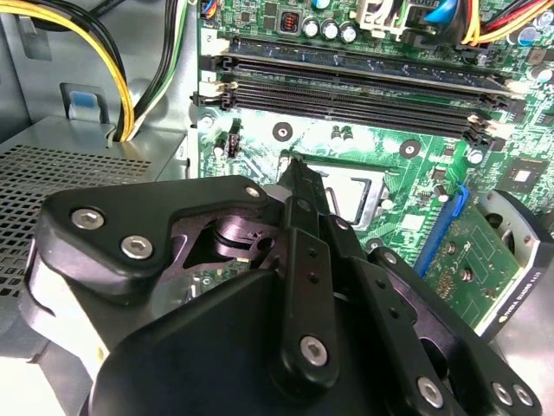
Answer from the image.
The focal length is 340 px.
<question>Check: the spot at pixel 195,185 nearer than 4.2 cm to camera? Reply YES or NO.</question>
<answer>NO</answer>
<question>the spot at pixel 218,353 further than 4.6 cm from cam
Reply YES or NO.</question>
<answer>YES</answer>
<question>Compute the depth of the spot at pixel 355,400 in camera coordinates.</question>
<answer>Roughly 6.6 cm</answer>
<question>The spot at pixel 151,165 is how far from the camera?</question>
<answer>Roughly 17.6 cm</answer>
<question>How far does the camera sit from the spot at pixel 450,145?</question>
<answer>Roughly 19.8 cm</answer>
